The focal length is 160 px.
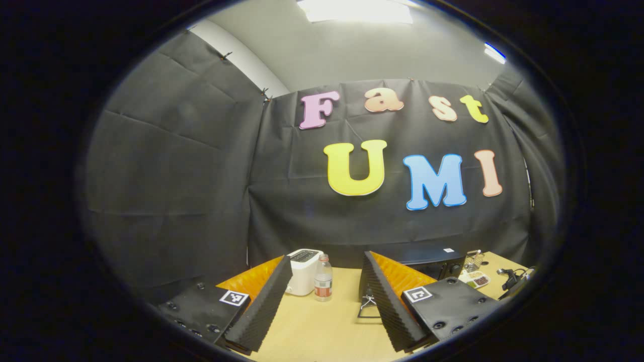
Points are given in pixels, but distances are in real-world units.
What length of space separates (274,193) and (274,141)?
451mm

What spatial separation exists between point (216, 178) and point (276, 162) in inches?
16.50

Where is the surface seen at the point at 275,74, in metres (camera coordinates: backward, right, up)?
(-2.142, -0.813, 2.175)

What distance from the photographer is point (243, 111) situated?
102.6 centimetres

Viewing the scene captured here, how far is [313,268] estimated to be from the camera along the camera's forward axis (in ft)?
1.770

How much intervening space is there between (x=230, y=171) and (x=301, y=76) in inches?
93.47

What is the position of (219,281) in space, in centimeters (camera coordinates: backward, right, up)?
(-60.9, -58.8, -63.9)

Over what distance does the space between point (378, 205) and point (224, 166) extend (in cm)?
92.0

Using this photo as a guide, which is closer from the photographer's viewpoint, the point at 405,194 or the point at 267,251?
the point at 405,194

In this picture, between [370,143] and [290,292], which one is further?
[370,143]

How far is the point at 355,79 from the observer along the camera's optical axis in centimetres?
201.5

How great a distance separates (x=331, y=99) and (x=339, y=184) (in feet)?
2.534

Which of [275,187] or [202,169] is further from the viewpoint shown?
[275,187]

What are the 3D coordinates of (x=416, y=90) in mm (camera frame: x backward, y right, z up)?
(-880, 728, 813)

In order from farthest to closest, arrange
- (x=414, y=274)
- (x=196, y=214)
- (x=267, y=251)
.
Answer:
(x=267, y=251)
(x=196, y=214)
(x=414, y=274)

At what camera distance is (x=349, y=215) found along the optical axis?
82.6cm

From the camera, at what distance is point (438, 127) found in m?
0.768

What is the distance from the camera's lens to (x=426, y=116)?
0.811 m

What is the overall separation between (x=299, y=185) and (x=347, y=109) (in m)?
0.690

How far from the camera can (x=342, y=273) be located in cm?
69.4

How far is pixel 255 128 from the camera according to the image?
45.30 inches

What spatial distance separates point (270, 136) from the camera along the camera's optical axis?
1.138 metres

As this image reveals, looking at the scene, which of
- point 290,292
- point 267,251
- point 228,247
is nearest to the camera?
point 290,292
